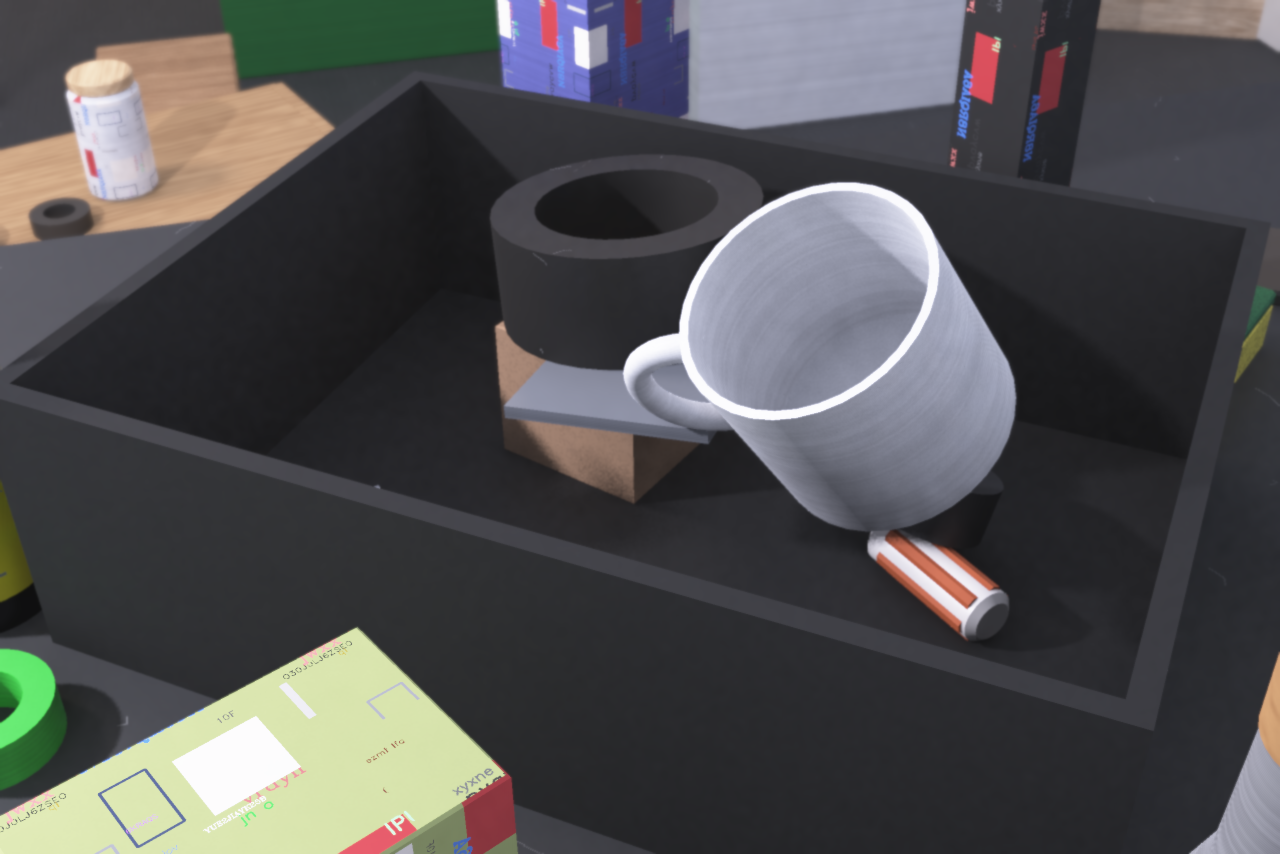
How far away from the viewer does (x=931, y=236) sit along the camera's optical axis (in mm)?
479

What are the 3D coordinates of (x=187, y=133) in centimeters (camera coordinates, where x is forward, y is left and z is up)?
(176.8, 51.7, 33.5)

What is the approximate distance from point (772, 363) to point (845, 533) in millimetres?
121

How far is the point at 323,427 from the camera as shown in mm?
717

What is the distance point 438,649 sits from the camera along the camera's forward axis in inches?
20.06

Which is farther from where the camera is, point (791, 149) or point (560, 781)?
point (791, 149)

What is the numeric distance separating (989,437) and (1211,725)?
0.151 m

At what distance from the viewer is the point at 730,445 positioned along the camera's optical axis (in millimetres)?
703

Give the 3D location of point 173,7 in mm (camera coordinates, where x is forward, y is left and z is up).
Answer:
(3344, 1008, 907)

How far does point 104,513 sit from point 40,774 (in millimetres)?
97

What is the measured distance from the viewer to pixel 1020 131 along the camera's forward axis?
0.671m

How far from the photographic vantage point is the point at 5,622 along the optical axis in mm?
611

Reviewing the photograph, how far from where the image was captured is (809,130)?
2.817m

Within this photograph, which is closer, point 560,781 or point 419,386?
point 560,781

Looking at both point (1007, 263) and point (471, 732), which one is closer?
point (471, 732)

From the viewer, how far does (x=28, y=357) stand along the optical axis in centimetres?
55.4

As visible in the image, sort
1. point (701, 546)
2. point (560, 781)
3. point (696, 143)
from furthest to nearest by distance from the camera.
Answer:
1. point (696, 143)
2. point (701, 546)
3. point (560, 781)

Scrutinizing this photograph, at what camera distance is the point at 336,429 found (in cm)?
71.6

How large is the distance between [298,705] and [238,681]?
0.729ft

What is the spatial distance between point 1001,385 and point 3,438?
13.64 inches

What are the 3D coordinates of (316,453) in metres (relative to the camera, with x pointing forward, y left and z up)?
(0.701, 0.147, -0.012)

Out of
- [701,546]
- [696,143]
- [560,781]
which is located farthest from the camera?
[696,143]

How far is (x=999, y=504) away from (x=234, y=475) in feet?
1.085
